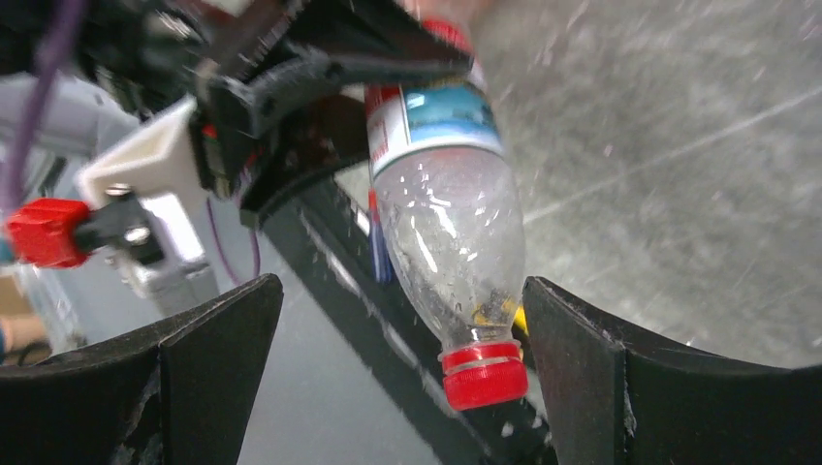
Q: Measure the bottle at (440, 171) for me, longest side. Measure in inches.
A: 5.7 in
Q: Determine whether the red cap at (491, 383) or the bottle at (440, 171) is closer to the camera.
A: the red cap
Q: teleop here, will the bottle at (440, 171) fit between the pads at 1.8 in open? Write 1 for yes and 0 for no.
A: 0
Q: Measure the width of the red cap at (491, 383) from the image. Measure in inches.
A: 0.9 in
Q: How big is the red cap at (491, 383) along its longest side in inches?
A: 1.2 in
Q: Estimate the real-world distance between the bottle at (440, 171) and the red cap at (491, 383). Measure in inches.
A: 3.5 in
